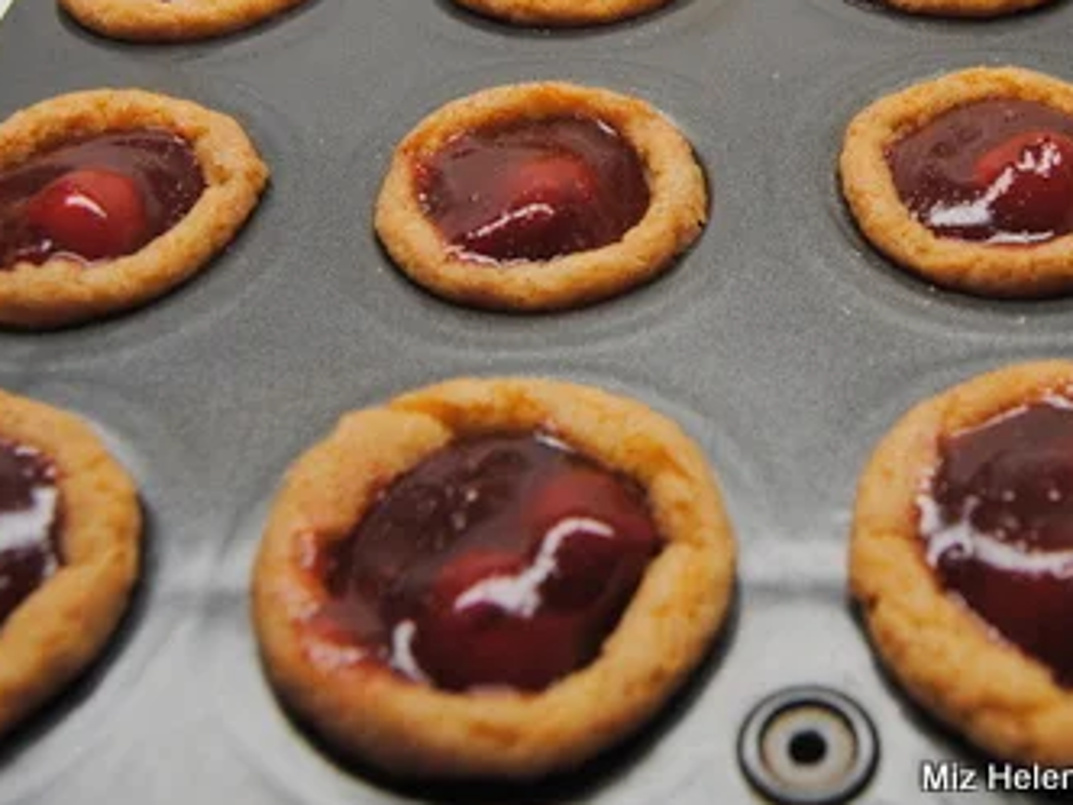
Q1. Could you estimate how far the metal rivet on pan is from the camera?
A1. Approx. 23.6 cm

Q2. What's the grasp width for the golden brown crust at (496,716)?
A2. Approx. 5.0 cm

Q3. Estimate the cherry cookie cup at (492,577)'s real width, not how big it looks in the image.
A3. Approx. 5.1 cm

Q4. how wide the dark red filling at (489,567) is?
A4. Approx. 3.7 cm

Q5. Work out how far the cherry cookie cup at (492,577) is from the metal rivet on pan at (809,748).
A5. Approx. 3.7 cm

